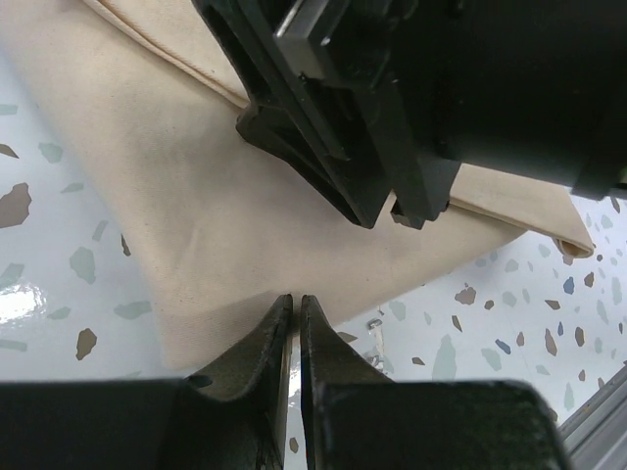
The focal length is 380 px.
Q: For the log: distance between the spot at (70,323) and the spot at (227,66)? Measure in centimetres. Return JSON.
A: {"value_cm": 13.2}
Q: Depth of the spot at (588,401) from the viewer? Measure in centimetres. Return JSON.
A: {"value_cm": 30.0}
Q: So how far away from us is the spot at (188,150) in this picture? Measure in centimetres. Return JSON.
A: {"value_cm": 15.6}
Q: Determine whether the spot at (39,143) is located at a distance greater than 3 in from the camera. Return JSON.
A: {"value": true}
